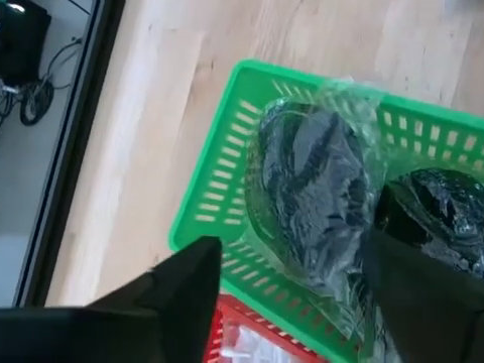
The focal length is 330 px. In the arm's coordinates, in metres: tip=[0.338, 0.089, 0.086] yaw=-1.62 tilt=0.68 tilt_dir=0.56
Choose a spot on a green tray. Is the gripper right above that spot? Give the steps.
Green tray: at (230, 182)
Spot straight below the gripper: (313, 242)
Gap right in the image ≈ -0.063 m
Gap up in the image ≈ 0.037 m
Image right, in the arm's axes = (cos(yaw), sin(yaw)) = (cos(-1.62), sin(-1.62)) = (-0.049, -0.999)
Image up, in the arm's axes = (-sin(yaw), cos(yaw)) = (0.999, -0.049)
Move = gap right × image right + gap up × image up = -0.063 × (-0.049, -0.999) + 0.037 × (0.999, -0.049) = (0.040, 0.061) m
Target = tip + move = (0.338, 0.089) + (0.040, 0.061) = (0.378, 0.150) m
Length of the move = √(0.040² + 0.061²) = 0.073 m
Lined up (within 0.02 m)? 0.073 ≥ 0.02, so no
